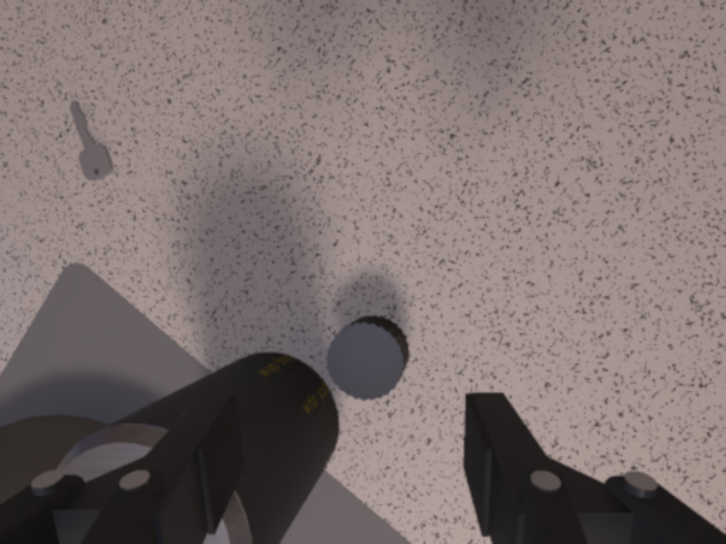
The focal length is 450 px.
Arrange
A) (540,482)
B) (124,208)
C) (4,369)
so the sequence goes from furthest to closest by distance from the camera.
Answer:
(4,369) → (124,208) → (540,482)

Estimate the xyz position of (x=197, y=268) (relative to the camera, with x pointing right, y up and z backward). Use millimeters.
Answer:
(-92, 2, -252)

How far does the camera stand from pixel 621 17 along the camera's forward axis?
7.95 inches

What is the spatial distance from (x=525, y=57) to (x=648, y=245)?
0.103m

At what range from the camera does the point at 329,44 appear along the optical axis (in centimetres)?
23.0

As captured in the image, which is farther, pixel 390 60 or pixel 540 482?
pixel 390 60

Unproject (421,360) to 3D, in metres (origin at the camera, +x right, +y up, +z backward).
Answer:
(0.030, -0.045, -0.228)

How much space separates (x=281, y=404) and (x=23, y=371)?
0.651 ft

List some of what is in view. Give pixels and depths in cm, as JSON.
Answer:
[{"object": "cap", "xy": [367, 357], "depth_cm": 20.9}, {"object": "can", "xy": [272, 438], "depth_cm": 16.7}, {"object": "key", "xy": [91, 150], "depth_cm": 25.8}]

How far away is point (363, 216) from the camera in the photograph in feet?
0.757

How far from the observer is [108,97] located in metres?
0.258

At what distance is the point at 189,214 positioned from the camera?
0.251 m

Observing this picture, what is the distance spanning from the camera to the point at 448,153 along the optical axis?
220mm

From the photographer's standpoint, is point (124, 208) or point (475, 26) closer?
point (475, 26)

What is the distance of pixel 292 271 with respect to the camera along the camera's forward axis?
240mm

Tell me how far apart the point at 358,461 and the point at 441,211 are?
136 mm

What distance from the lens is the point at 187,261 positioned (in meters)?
0.253

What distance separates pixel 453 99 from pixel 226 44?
124 mm
